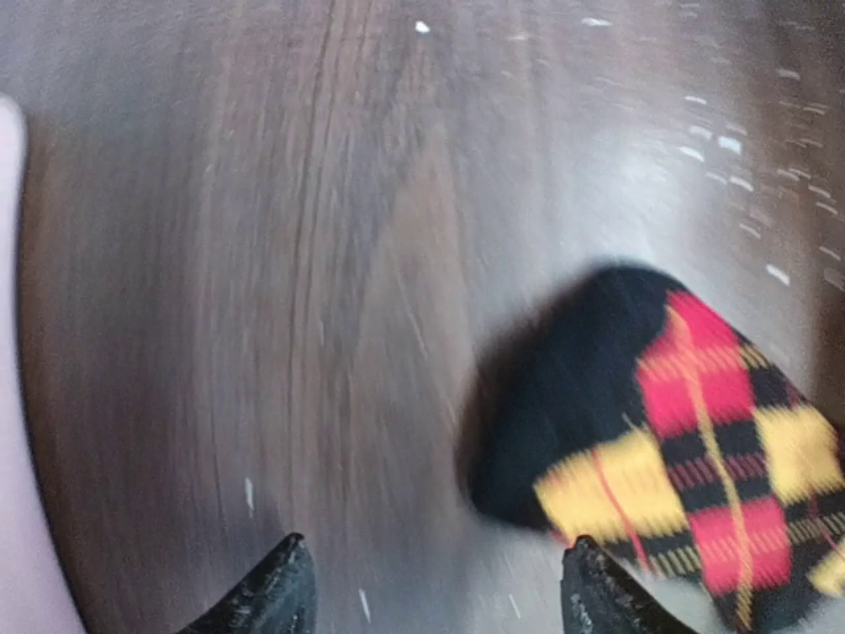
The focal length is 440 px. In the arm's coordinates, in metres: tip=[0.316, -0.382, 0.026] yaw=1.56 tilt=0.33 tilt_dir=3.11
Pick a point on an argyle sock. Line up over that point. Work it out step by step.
Argyle sock: at (650, 435)
Spot straight below the gripper: (438, 522)
Gap right in the picture ≈ 0.057 m
Gap up in the picture ≈ 0.024 m
Picture right, in the arm's axes = (cos(yaw), sin(yaw)) = (cos(1.56), sin(1.56)) = (0.011, 1.000)
Picture up, in the arm's axes = (-sin(yaw), cos(yaw)) = (-1.000, 0.011)
Move = gap right × picture right + gap up × picture up = 0.057 × (0.011, 1.000) + 0.024 × (-1.000, 0.011) = (-0.023, 0.057) m
New position = tip + move = (0.316, -0.382) + (-0.023, 0.057) = (0.293, -0.325) m
Length of the move = √((-0.023)² + 0.057²) = 0.061 m
Lined up before moving (within 0.02 m)? 0.061 ≥ 0.02, so no
